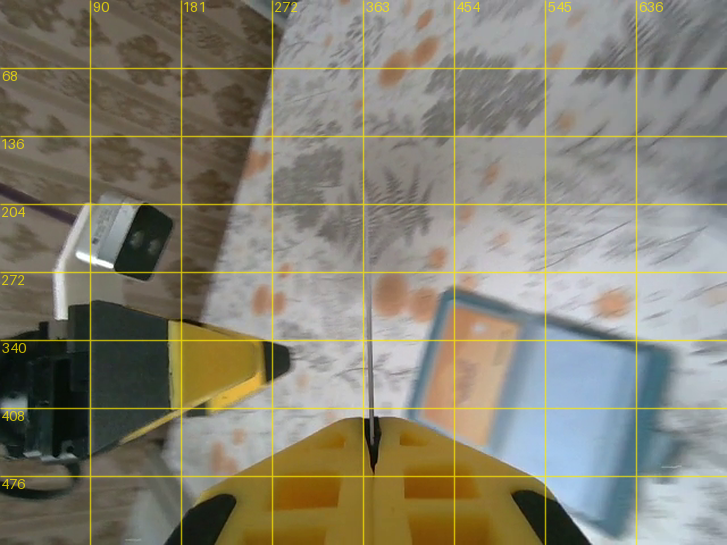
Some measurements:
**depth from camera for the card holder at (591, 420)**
24.8cm

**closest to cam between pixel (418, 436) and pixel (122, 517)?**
Pixel (418, 436)

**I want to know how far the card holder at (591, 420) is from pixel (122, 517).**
73.1cm

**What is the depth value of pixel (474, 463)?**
7.0cm

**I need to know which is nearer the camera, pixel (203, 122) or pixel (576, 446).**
Pixel (576, 446)

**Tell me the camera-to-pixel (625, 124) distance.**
27.9cm

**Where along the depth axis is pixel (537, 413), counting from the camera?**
27.0cm

